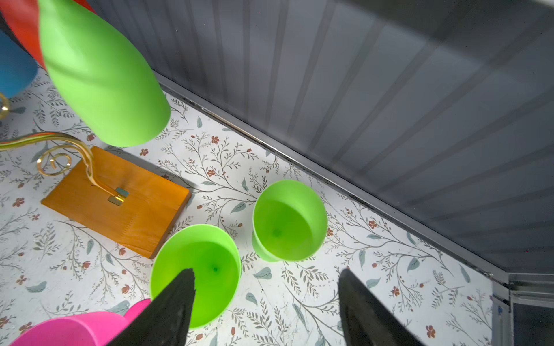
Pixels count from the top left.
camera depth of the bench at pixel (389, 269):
35.8 centimeters.
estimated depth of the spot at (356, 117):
31.4 centimeters.
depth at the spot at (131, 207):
34.2 centimeters.
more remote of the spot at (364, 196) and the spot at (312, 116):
The spot at (364, 196).
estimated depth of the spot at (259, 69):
34.4 centimeters.
